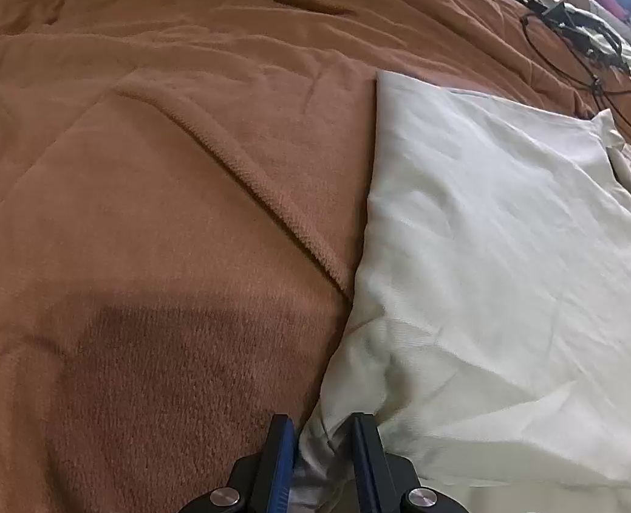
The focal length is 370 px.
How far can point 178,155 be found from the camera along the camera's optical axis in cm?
18.8

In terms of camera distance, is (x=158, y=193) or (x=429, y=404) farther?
(x=158, y=193)

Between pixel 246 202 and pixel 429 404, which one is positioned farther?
pixel 246 202

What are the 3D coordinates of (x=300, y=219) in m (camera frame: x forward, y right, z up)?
(0.172, -0.007, 0.017)

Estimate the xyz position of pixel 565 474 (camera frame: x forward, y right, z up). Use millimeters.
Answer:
(115, 111, -88)

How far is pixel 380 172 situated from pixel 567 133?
10.48 inches

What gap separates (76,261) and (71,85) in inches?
7.11

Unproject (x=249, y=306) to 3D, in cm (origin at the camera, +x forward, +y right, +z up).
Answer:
(14.3, -2.5, -1.9)

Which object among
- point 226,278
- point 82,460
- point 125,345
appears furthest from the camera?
point 226,278

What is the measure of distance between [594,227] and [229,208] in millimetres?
262

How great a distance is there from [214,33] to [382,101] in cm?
17.7

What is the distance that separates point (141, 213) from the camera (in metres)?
0.161

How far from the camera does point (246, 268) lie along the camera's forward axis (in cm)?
15.3

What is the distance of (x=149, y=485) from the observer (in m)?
0.096

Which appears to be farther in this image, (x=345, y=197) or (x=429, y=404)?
(x=345, y=197)

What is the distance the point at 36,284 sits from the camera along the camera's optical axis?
0.426ft

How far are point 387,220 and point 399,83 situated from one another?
16.4 cm

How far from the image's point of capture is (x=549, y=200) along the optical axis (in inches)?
9.10

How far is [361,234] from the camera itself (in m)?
0.176

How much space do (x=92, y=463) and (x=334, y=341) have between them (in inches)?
3.98

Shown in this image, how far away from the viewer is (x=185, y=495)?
0.096 meters

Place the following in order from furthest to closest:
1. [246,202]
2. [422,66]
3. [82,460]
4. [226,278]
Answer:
[422,66] → [246,202] → [226,278] → [82,460]

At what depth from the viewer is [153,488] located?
0.095 meters
